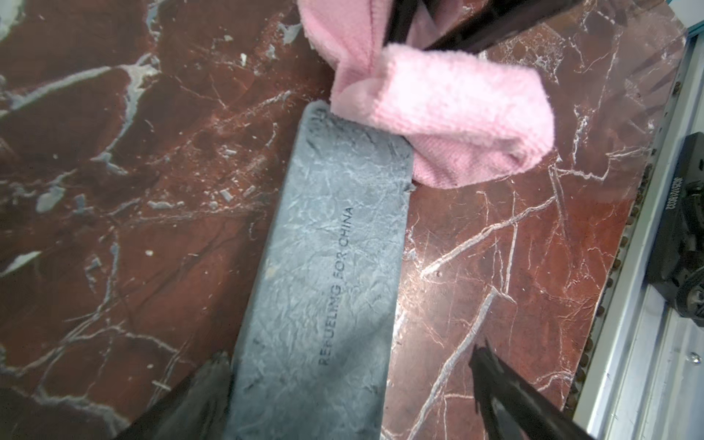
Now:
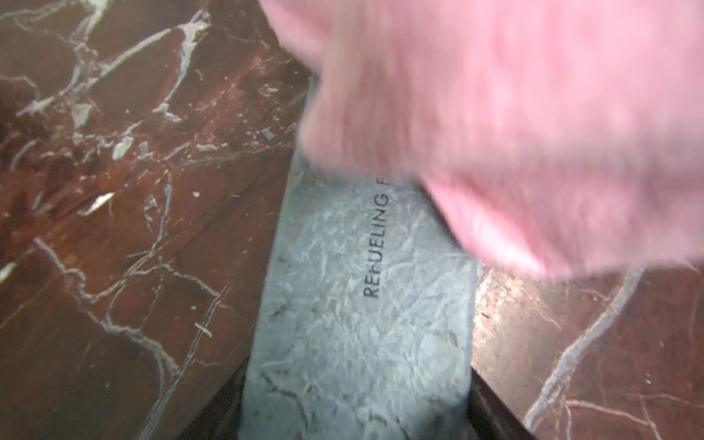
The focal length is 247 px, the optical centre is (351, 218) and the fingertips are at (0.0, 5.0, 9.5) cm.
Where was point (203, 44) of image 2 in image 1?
[152, 92]
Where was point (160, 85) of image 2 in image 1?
[100, 131]
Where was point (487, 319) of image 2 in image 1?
[400, 346]
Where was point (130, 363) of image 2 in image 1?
[74, 432]
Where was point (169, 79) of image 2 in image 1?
[112, 125]
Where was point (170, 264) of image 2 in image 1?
[121, 326]
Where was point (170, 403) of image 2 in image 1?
out of view
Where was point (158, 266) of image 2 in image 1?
[105, 329]
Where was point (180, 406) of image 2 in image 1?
out of view
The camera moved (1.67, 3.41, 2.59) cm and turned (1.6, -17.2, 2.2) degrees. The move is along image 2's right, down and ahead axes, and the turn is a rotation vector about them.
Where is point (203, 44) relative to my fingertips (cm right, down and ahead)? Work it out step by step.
Match in image 1: (152, 92)
Lens distortion: small
With the camera's turn undone = (152, 92) rotated by (-1.6, 17.2, -2.2) degrees = (251, 125)
Parallax in y = 125 − 44 = 81 px
Pixels from centre = 125 − 218 = -93 px
Depth = (focal length × move down − pixels from centre × move ahead) / parallax = (247 × 3.41 − (-93) × 2.59) / 81 = (842.27 − (-240.87)) / 81 = 1083.14 / 81 = 13.4 cm
Right of the camera ≈ -8.1 cm
Down from the camera ≈ -8.9 cm
From the fingertips = (right, down, depth) − fingertips = (-8.1, -8.9, 13.4) − (0.0, 5.0, 9.5) = (-8.1, -13.9, 3.9) cm
Would closing now pinch that exact spot? no
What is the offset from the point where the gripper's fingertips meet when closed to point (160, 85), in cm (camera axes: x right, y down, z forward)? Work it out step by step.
Match in image 1: (100, 131)
Lens distortion: small
With the camera's turn undone = (100, 131) rotated by (-1.6, 17.2, -2.2) degrees = (217, 162)
Parallax in y = 162 − 85 = 77 px
Pixels from centre = 162 − 218 = -56 px
Depth = (focal length × move down − pixels from centre × move ahead) / parallax = (247 × 3.41 − (-56) × 2.59) / 77 = (842.27 − (-145.04)) / 77 = 987.31 / 77 = 12.8 cm
Right of the camera ≈ -9.9 cm
Down from the camera ≈ -6.5 cm
From the fingertips = (right, down, depth) − fingertips = (-9.9, -6.5, 12.8) − (0.0, 5.0, 9.5) = (-9.9, -11.5, 3.3) cm
Would closing now pinch that exact spot? no
